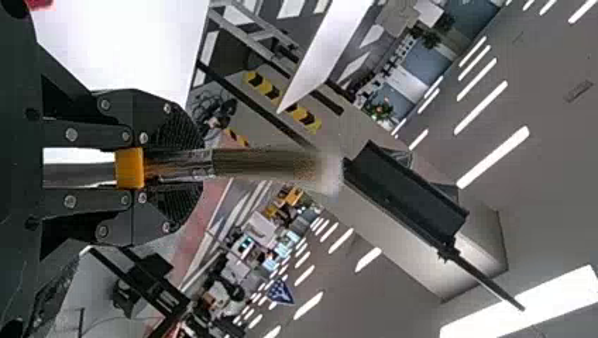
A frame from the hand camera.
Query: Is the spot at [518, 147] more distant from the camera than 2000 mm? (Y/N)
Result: Y.
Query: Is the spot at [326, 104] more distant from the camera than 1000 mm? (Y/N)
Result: Y.
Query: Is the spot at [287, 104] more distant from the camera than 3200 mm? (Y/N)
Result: N.
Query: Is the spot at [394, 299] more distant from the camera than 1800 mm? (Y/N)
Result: Y.
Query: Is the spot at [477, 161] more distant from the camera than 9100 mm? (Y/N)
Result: N.
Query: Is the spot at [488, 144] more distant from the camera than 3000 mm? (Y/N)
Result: Y.
